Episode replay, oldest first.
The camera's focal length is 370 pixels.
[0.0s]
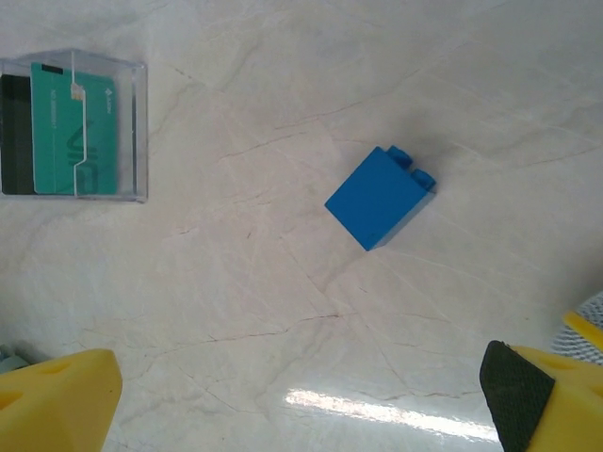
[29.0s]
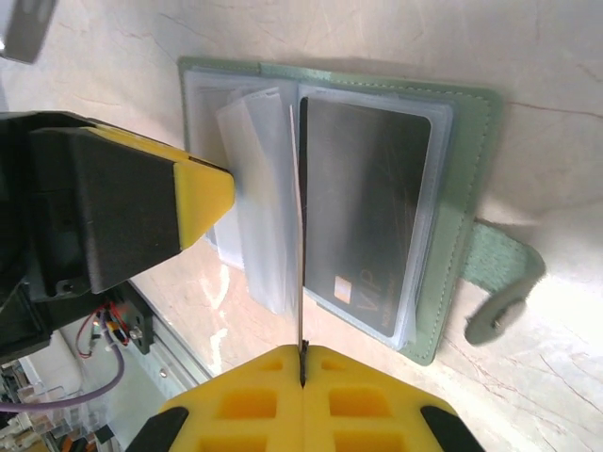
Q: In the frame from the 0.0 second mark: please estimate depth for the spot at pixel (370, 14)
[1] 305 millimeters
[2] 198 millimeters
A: 2
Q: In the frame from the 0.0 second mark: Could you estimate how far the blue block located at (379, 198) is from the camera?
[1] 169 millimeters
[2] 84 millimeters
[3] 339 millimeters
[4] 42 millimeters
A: 1
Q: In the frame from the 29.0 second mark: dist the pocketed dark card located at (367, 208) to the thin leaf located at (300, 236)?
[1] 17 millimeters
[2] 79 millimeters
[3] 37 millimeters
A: 3
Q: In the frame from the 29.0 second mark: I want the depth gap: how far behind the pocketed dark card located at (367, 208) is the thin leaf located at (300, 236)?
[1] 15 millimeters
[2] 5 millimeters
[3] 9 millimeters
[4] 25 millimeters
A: 4
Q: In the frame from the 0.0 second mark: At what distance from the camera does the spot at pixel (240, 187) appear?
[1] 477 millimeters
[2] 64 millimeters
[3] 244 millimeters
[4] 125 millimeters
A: 3
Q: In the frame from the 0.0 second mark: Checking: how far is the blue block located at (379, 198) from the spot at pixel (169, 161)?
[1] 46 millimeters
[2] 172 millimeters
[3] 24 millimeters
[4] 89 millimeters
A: 2
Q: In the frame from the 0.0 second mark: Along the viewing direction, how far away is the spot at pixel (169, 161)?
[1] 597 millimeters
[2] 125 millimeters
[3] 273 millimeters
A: 3
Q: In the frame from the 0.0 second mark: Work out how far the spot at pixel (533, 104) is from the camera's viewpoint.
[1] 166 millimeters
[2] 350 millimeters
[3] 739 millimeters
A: 1
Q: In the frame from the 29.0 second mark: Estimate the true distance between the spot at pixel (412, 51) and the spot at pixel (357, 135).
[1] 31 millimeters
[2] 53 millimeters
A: 1
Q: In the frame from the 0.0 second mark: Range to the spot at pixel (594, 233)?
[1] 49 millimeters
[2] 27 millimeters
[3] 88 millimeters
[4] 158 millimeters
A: 4
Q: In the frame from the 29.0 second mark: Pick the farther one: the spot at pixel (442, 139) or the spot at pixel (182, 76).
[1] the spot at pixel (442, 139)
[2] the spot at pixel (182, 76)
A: 2
